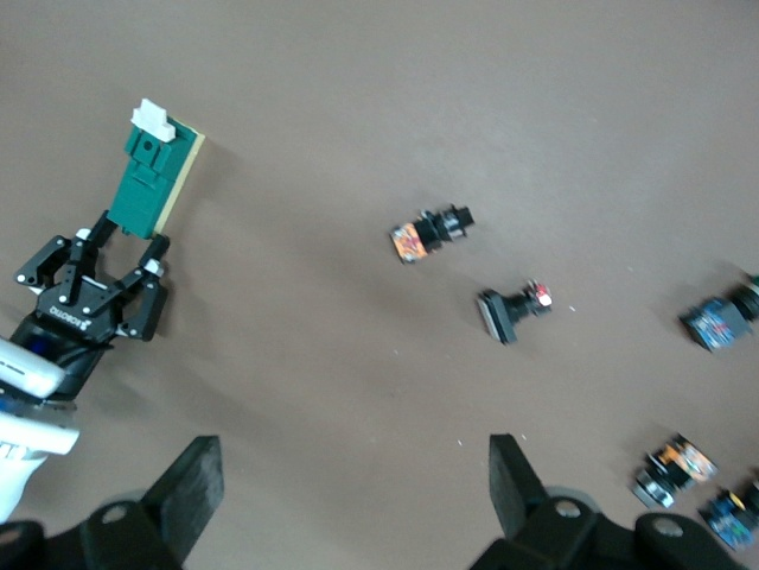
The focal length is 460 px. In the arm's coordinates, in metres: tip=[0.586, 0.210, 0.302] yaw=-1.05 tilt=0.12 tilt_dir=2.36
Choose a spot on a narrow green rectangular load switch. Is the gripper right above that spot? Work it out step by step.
Narrow green rectangular load switch: pixel (161, 147)
Going straight down, the gripper lands at: (405, 299)
Error right in the picture: about -0.222 m
Error up in the picture: about 0.149 m
Picture right, in the arm's axes = (cos(yaw), sin(yaw)) = (cos(-1.05), sin(-1.05)) = (0.498, -0.867)
Picture up, in the arm's axes = (-sin(yaw), cos(yaw)) = (0.867, 0.498)
Move = error right * picture right + error up * picture up = -0.222 * (0.498, -0.867) + 0.149 * (0.867, 0.498) = (0.019, 0.267) m
New position = tip + move = (0.586, 0.210) + (0.019, 0.267) = (0.605, 0.477) m
Length of the move = sqrt(0.019^2 + 0.267^2) = 0.268 m
Lined up (within 0.02 m)? 0.268 >= 0.02, so no
